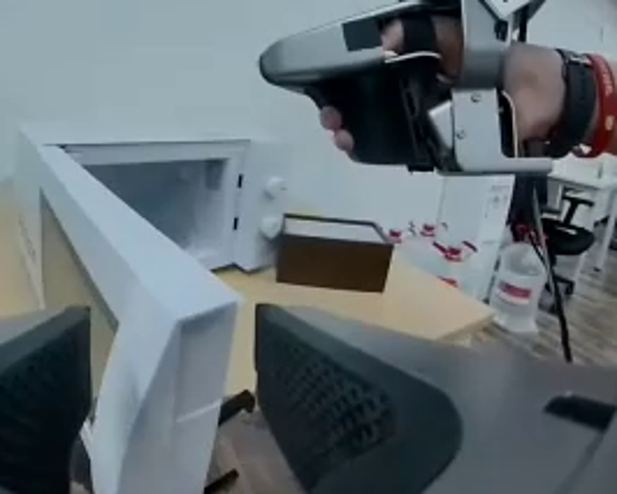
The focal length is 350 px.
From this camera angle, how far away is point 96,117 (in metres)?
1.105

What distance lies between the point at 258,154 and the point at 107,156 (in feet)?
0.892

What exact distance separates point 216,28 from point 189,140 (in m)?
1.011

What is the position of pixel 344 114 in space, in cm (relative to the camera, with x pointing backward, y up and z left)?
(-24.1, 8.9, -2.8)

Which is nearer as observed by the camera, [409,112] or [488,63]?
[488,63]

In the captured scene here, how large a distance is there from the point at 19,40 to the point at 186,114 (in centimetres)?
74.5

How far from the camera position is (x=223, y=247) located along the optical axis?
2.224 feet

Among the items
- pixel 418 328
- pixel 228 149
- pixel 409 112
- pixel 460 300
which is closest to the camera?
pixel 409 112

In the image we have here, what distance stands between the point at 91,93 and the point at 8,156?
1.399 feet

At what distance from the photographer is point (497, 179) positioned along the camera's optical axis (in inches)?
81.44

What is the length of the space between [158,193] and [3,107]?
2.895 feet

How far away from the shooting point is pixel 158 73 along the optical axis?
3.821 feet

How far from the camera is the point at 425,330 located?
0.665m

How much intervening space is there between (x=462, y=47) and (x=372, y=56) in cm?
5.1

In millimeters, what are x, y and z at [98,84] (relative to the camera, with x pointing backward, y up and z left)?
(-1058, 591, 771)

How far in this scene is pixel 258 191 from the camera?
2.075 feet

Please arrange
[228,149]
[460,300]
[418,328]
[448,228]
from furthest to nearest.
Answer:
1. [448,228]
2. [460,300]
3. [418,328]
4. [228,149]

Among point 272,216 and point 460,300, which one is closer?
point 272,216

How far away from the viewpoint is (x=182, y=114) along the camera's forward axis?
1.283 m

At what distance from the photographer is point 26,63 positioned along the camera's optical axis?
878 mm

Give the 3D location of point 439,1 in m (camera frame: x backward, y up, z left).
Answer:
(-0.176, 0.130, -0.085)

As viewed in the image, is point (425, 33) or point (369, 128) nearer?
point (425, 33)

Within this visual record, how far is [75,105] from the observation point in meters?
1.043
